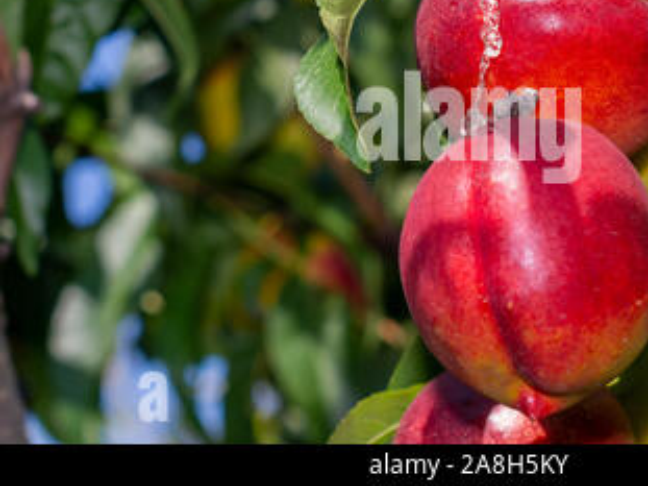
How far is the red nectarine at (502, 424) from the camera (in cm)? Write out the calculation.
Edges: (400, 417), (628, 418)
True size ≈ 5.6 cm
Size in pixels = √((628 − 400)² + (418 − 417)²) = 228 px
Focal length ≈ 2110 px
Depth = focal length × true size ÷ size in pixels = 2110 × 5.6 ÷ 228 = 51.8 cm
